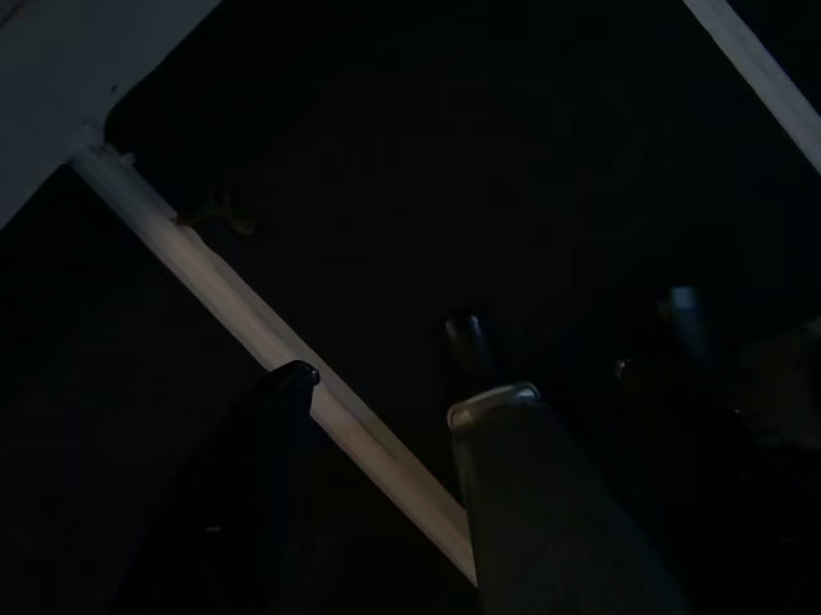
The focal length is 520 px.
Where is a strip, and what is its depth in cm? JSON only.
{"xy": [776, 90], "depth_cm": 65.2}
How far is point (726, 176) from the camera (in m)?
0.663
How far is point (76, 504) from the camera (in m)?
0.730
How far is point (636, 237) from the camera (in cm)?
66.6
